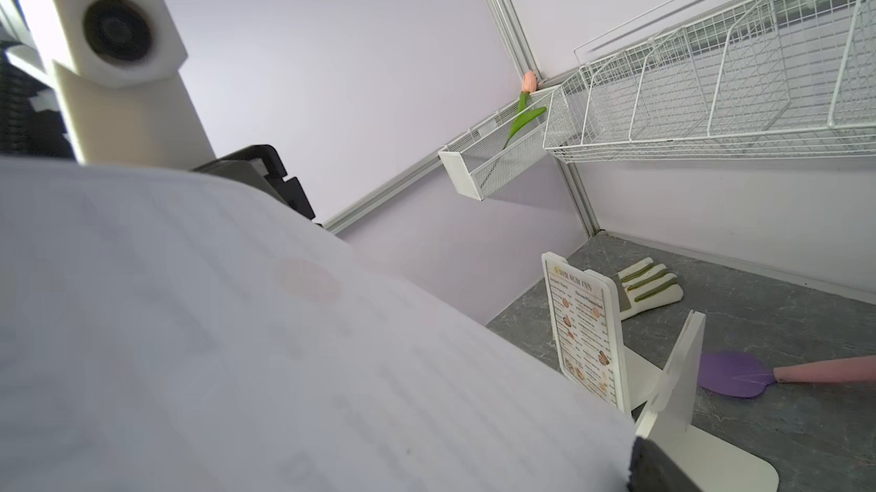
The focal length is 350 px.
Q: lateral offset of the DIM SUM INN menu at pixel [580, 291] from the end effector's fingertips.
Right by 0.119 meters.
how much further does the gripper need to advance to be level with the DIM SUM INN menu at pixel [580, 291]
0.353 meters.
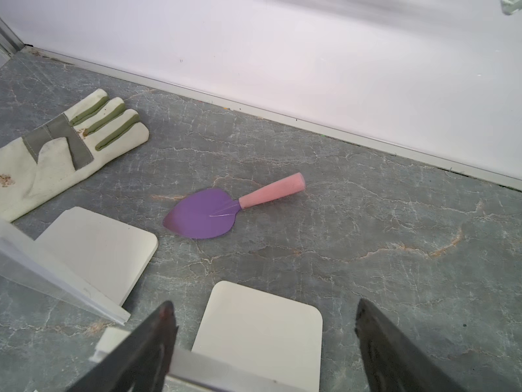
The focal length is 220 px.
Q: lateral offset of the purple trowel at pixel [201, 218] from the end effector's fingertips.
Left by 0.095 meters.
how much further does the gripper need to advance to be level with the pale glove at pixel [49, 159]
0.262 meters.
